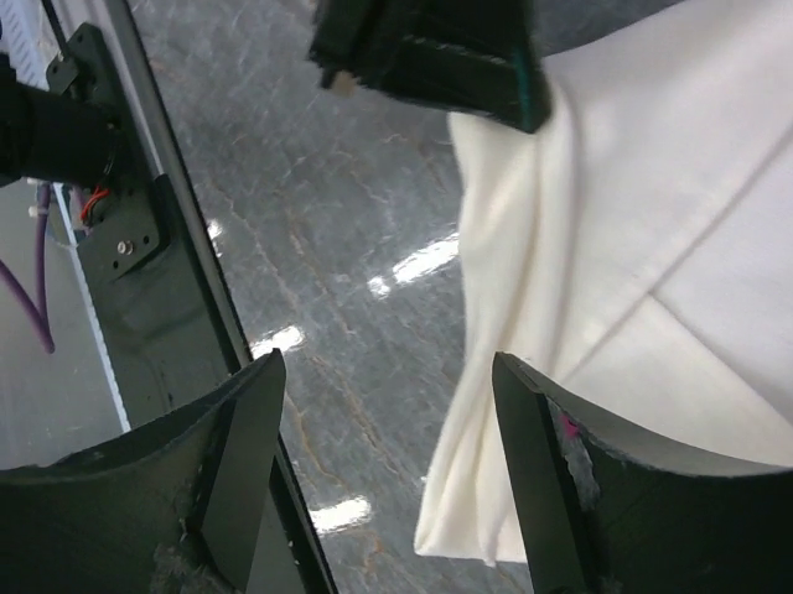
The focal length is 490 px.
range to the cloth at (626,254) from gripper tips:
12.8 cm
